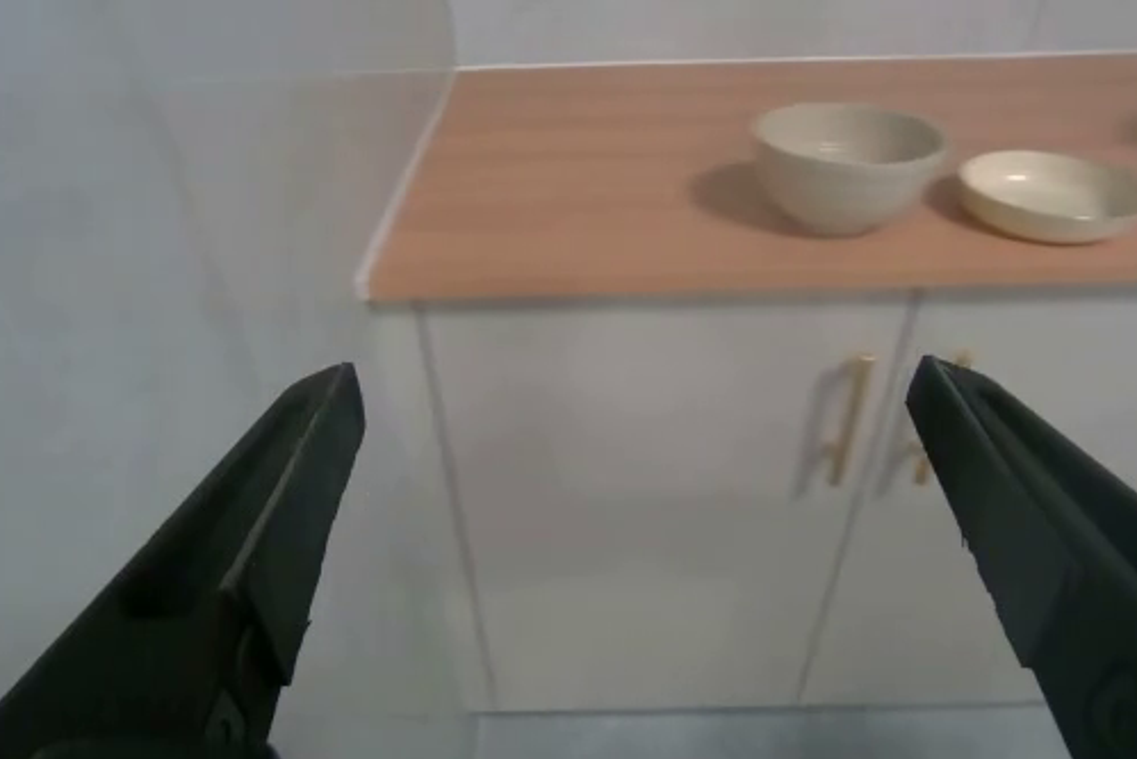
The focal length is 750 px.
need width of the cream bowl approx. 0.129 m
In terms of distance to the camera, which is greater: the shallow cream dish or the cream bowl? the shallow cream dish
